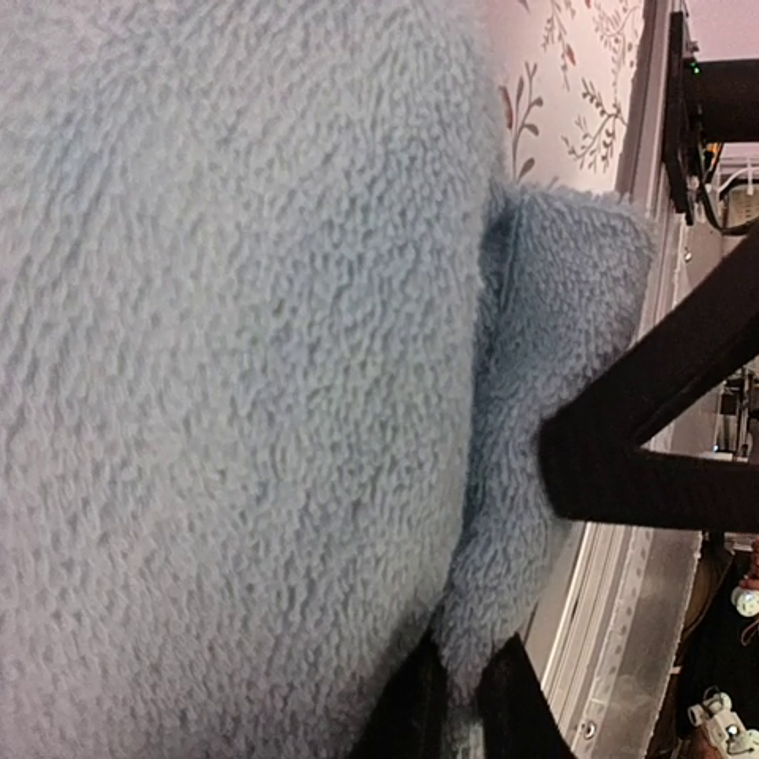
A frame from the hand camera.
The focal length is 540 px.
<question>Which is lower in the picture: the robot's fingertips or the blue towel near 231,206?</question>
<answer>the robot's fingertips</answer>
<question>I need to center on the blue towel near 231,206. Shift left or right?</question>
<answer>left</answer>
